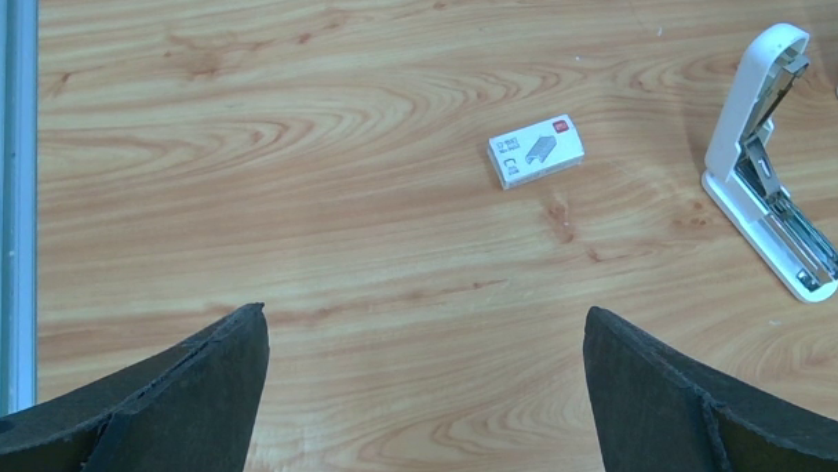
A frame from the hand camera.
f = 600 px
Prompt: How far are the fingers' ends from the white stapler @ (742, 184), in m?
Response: ~0.289 m.

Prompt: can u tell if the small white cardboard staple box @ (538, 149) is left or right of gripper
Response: Right.

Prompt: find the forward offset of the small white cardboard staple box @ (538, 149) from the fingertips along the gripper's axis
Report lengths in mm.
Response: ~201 mm.

